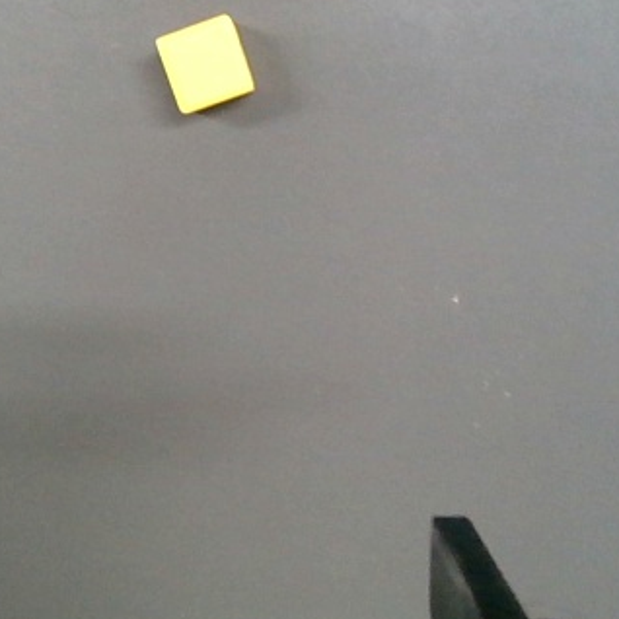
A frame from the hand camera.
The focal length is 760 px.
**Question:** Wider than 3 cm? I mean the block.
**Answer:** yep

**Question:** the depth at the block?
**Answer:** 48.1 cm

